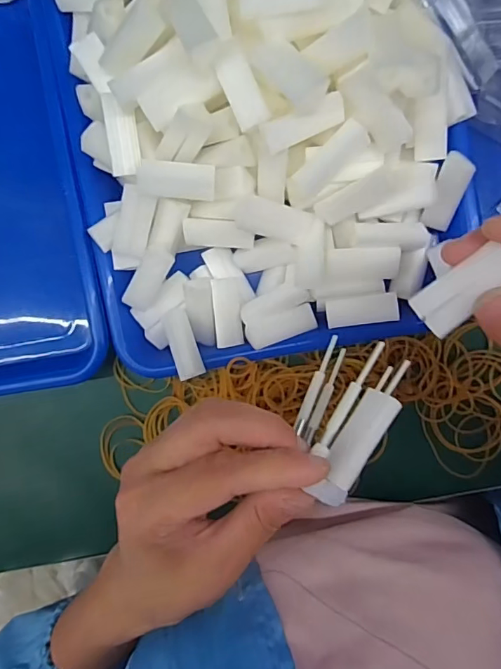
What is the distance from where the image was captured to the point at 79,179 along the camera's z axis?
1.068ft

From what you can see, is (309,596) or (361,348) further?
(361,348)

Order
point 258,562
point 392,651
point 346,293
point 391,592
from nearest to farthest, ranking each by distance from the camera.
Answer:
point 392,651, point 391,592, point 258,562, point 346,293

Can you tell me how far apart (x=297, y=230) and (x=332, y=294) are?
1.86 inches

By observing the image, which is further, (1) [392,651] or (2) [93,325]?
(2) [93,325]

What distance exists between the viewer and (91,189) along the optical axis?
325 mm

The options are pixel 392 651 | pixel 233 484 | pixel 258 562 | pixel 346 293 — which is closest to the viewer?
pixel 233 484

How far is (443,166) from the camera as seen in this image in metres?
0.28

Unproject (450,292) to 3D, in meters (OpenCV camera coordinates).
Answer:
(0.088, -0.018, 0.213)

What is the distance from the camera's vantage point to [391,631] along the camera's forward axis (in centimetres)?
23.3

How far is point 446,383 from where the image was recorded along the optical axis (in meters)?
0.33

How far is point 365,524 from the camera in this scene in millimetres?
299

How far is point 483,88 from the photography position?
0.972 feet

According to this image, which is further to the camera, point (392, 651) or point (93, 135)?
point (93, 135)

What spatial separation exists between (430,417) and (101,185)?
0.28m

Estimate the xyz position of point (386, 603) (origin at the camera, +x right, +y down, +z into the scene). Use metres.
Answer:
(0.069, 0.136, 0.245)

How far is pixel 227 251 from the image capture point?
33.2 centimetres

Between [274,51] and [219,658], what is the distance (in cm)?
30.4

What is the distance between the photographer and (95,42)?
0.28 meters

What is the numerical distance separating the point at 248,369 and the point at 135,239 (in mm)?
112

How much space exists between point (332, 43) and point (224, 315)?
0.16m

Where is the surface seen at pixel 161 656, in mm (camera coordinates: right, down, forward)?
(-44, 159, 241)

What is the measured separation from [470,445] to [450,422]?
0.074ft
